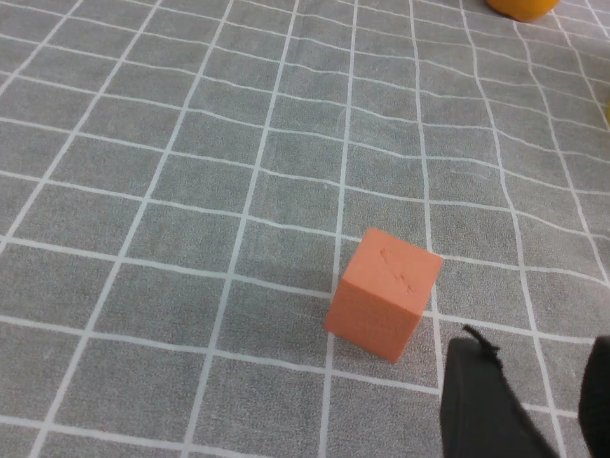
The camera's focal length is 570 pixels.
In camera coordinates, the orange block @ (384, 294) has a depth of 22 cm.
Along the camera's viewing axis, pixel (429, 94) is 41 cm out.
The camera sees pixel (200, 224) at a depth of 27 cm.
The z-distance from the camera to pixel (541, 124) is 41 cm.
